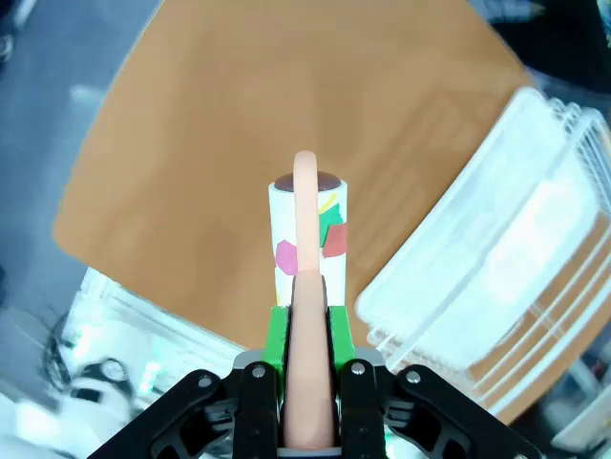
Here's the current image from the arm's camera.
Operator: Camera distance of the white roller seen at (x=284, y=218) in inches? Round it. Reply in plain English.
Robot: Around 7 inches.
Operator: From where this photo was taken, how far away is the point at (x=230, y=421) in inches? Round it. Reply in plain English.
Robot: About 4 inches.
Operator: dist the white roller seen at (x=284, y=218) to the point at (x=230, y=421) in inches? Round it. Reply in plain English.
Robot: Roughly 4 inches in a straight line.
Operator: Depth reading at the point at (x=48, y=48) in inches? Round it. Reply in plain English.
Robot: Its depth is about 35 inches.
Operator: Say how far the point at (x=48, y=48) is from the point at (x=336, y=390). Measure in inches. Round it. Reply in plain English.
Robot: Best guess: 57 inches.
Operator: What distance separates the point at (x=336, y=390) from the camera in inches? Round it. Reply in plain English.
Robot: Maybe 4 inches.
Operator: With the point at (x=154, y=108) as zero, what's the depth of the point at (x=421, y=324) in inches? Round it. Reply in plain English.
Robot: About 7 inches further away.
Operator: hey which is further back, the point at (x=516, y=305) or the point at (x=472, y=218)
Reply in plain English.
Robot: The point at (x=516, y=305).
